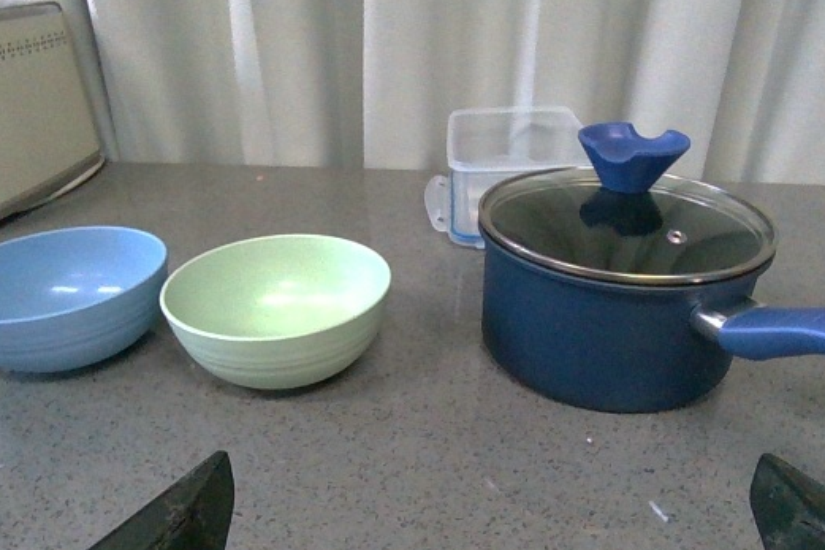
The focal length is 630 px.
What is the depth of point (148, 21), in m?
0.684
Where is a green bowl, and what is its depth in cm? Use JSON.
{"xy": [274, 311], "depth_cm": 42.4}
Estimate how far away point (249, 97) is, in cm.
72.6
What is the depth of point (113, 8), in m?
0.672
